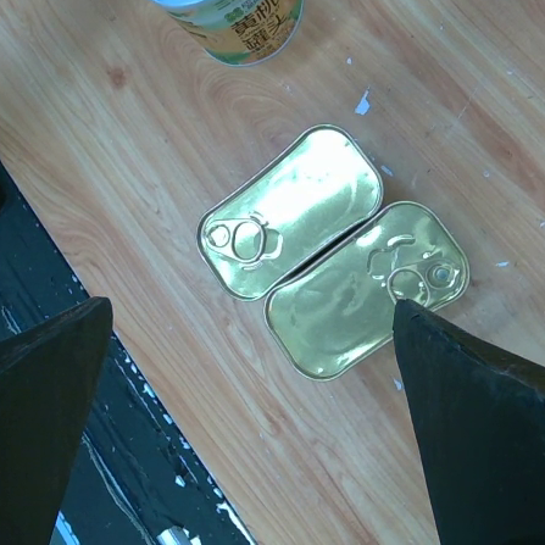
Counting only the direction the gripper points, the white-lidded can is ahead of the jaw tips by 164 millimetres.
